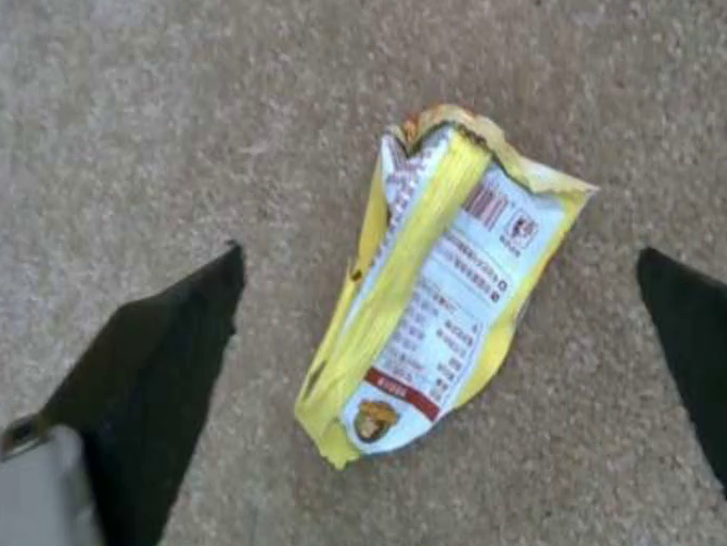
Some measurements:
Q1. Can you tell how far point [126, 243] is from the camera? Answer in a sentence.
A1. Point [126, 243] is at a depth of 9.8 in.

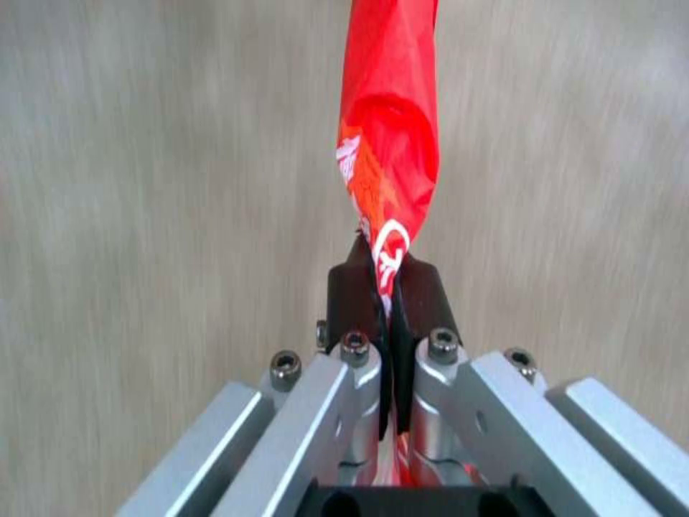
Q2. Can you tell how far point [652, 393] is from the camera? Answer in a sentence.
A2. Point [652, 393] is at a depth of 13.6 in.

